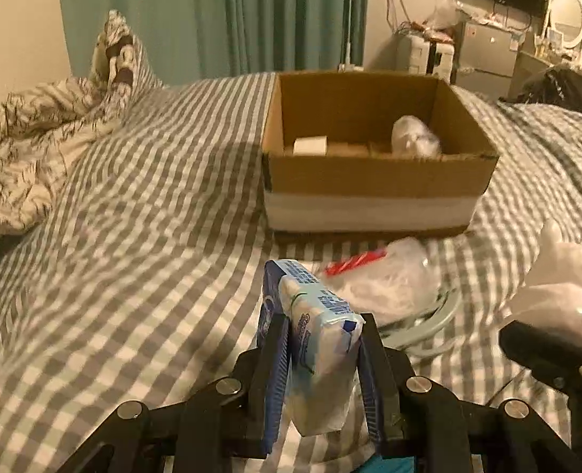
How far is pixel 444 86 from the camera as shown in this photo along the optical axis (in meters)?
0.352

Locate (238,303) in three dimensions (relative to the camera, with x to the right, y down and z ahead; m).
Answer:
(-0.039, 0.049, 0.236)

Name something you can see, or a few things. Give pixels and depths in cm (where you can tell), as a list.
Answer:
- small white box (308, 146)
- red strip (357, 263): 24.8 cm
- open cardboard box (375, 173): 26.1 cm
- crumpled patterned duvet (2, 154)

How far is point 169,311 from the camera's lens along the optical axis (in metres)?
0.197

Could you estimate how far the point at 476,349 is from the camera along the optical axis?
22.7 centimetres

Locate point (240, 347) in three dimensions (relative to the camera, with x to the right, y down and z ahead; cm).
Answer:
(-3.4, 7.3, 20.7)

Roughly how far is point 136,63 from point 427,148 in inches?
20.83

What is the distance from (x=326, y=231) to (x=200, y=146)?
9.45 inches

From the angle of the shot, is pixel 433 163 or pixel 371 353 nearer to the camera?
pixel 371 353

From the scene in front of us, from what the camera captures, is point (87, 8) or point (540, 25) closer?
point (87, 8)

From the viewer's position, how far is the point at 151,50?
3.321 ft

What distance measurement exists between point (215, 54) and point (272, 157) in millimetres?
1843

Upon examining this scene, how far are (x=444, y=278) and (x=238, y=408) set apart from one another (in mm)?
264

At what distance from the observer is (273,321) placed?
0.115 metres

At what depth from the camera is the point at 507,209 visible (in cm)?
33.6

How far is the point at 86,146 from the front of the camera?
1.328 ft

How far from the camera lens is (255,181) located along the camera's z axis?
384 mm

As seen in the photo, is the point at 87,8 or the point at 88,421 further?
the point at 87,8
